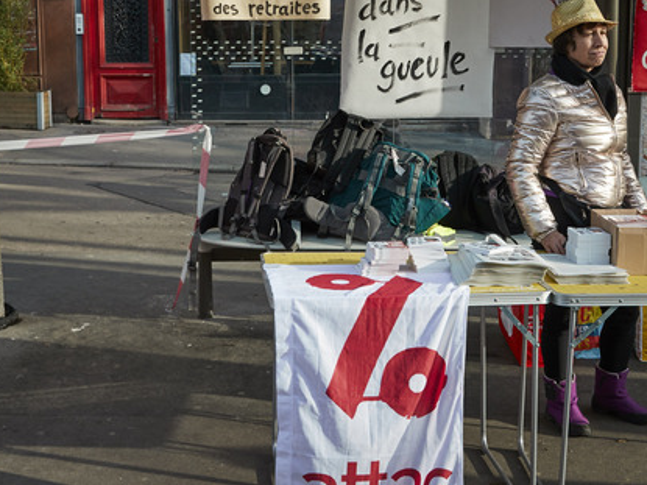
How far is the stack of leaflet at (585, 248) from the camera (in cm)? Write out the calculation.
Edges: (565, 245), (610, 245)
Physical span ≈ 17.4 cm
Span in the image = 610 - 565 = 45 px
Focal length ≈ 950 px
Distance from the camera = focal length × physical span / span in the image = 950 × 17.4 / 45 = 367.3 cm
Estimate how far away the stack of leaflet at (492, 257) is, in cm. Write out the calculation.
Edges: (449, 261), (544, 261)
Physical span ≈ 34.3 cm
Span in the image = 544 - 449 = 95 px
Distance from the camera = focal length × physical span / span in the image = 950 × 34.3 / 95 = 343.0 cm
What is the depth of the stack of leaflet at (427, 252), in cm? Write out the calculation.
Edges: (409, 254), (447, 254)
Physical span ≈ 15.6 cm
Span in the image = 447 - 409 = 38 px
Distance from the camera = focal length × physical span / span in the image = 950 × 15.6 / 38 = 390.0 cm
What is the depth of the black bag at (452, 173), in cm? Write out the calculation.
Edges: (473, 155), (440, 195)
Physical span ≈ 28.2 cm
Span in the image = √((473 - 440)² + (195 - 155)²) = 52 px
Distance from the camera = focal length × physical span / span in the image = 950 × 28.2 / 52 = 515.2 cm
